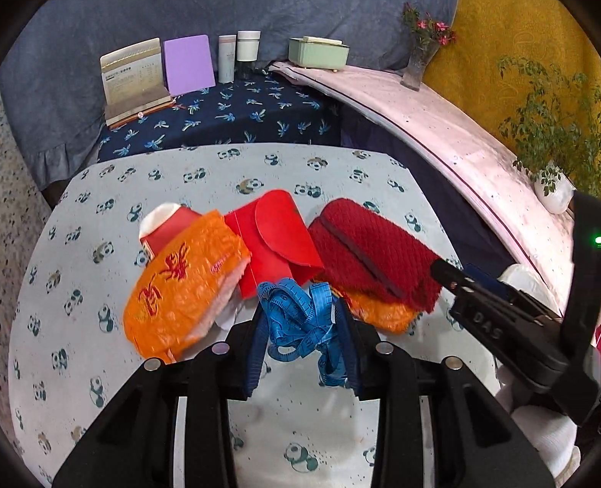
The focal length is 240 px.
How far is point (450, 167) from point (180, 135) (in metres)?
0.575

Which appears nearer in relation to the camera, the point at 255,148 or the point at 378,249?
the point at 378,249

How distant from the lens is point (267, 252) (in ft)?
0.624

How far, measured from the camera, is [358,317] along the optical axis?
207 millimetres

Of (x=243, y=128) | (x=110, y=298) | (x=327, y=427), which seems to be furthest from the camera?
(x=243, y=128)

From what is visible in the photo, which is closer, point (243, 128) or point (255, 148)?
point (255, 148)

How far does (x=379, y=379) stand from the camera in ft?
0.203

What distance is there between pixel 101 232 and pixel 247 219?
225 millimetres

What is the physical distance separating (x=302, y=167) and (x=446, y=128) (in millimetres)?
515

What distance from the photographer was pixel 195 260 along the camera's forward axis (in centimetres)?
16.9

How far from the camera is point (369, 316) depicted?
0.205m

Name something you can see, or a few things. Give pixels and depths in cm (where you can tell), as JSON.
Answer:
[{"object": "panda-print tablecloth", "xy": [121, 381]}, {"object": "bunched blue measuring tape", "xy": [297, 319], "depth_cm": 10.7}]

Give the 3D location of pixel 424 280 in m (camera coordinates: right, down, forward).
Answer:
(0.118, 0.035, 0.202)

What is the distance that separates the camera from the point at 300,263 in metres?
0.186

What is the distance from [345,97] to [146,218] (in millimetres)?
562

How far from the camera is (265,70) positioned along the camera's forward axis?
72.9 centimetres

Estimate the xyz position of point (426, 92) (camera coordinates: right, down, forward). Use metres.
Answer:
(0.596, -0.715, 0.822)

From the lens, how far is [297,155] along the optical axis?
0.363 metres
